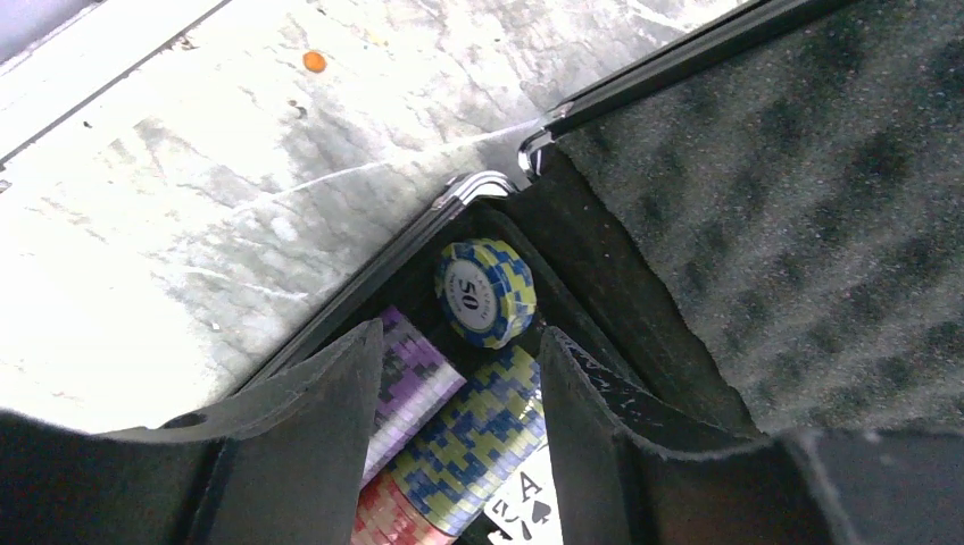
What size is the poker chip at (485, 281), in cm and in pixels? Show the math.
Physical size ≈ 3.9 cm
Opposite edges: (485, 239), (485, 346)
Apparent size = 346 − 239 = 107 px
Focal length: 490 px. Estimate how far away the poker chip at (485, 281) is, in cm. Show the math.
Distance = focal length × physical size ÷ apparent size = 490 × 3.9 ÷ 107 = 17.9 cm
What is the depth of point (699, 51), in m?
0.12
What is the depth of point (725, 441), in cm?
6.4
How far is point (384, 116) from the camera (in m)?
0.19
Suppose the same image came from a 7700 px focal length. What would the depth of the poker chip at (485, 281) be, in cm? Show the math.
Distance = focal length × physical size ÷ apparent size = 7700 × 3.9 ÷ 107 = 280.7 cm
